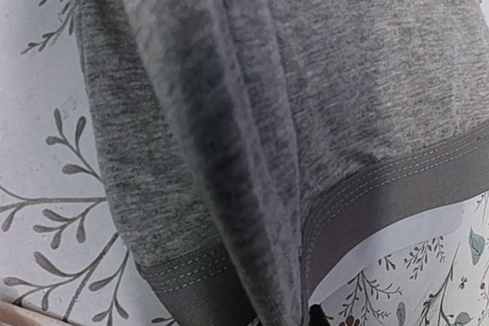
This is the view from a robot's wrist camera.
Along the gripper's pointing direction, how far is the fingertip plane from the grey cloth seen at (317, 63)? 0.029 m.
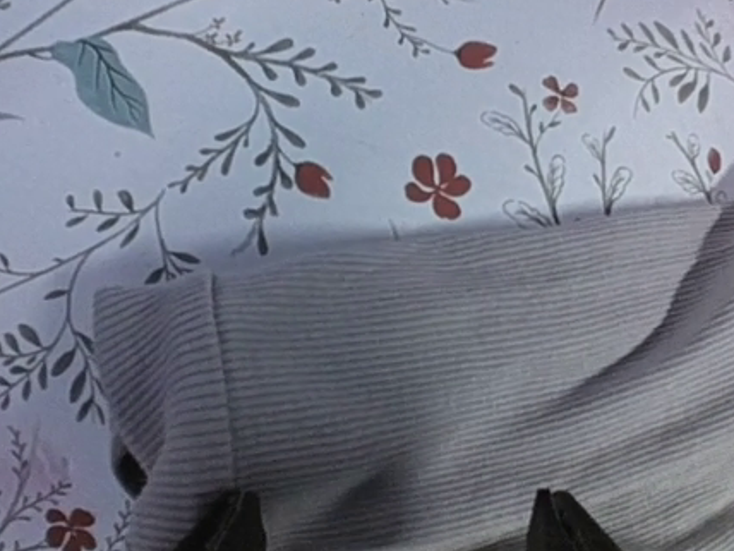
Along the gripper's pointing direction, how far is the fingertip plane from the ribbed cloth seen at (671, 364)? 0.036 m.
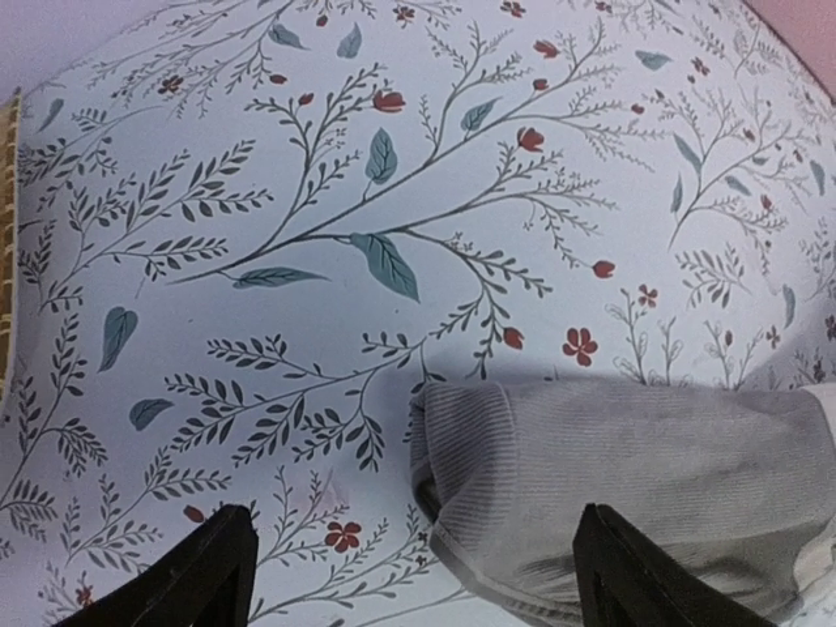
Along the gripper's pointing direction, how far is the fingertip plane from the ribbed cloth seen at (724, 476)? 0.045 m.
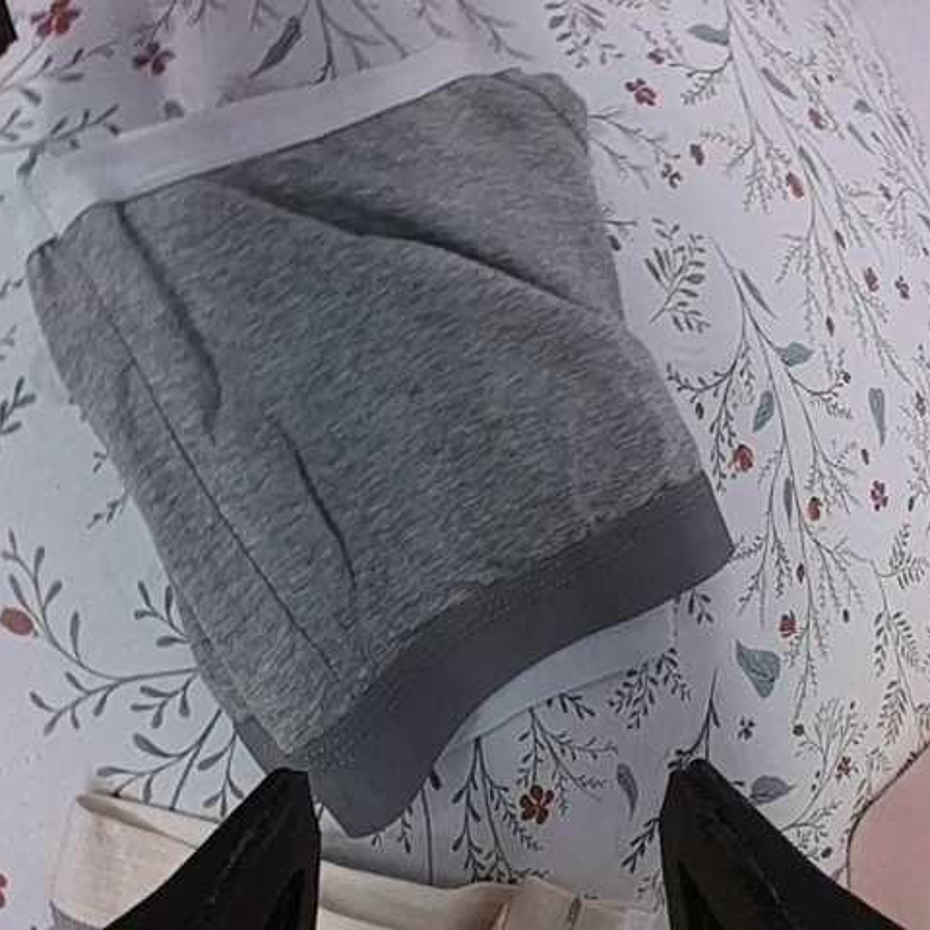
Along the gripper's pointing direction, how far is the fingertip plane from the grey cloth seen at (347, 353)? 0.115 m.
